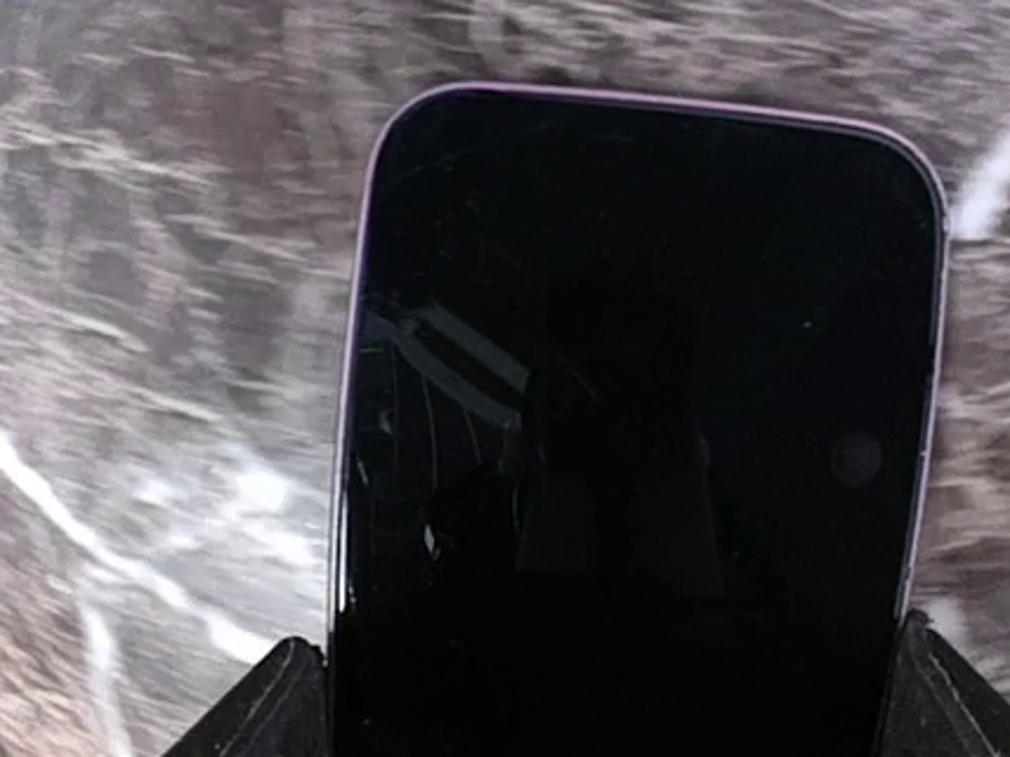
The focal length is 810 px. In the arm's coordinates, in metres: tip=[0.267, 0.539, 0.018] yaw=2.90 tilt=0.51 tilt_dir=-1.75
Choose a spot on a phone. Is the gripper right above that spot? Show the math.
Phone: pixel (640, 354)
Where the gripper would land: (603, 685)
Offset right in the image ≈ 0.005 m
Offset up in the image ≈ 0.042 m
Image right, in the arm's axes = (cos(yaw), sin(yaw)) = (cos(2.90), sin(2.90)) = (-0.971, 0.239)
Image up, in the arm's axes = (-sin(yaw), cos(yaw)) = (-0.239, -0.971)
Move = offset right × image right + offset up × image up = 0.005 × (-0.971, 0.239) + 0.042 × (-0.239, -0.971) = (-0.015, -0.040) m
New position = tip + move = (0.267, 0.539) + (-0.015, -0.040) = (0.252, 0.499) m
Length of the move = √((-0.015)² + (-0.040)²) = 0.043 m
Lined up (within 0.02 m)? 0.043 ≥ 0.02, so no
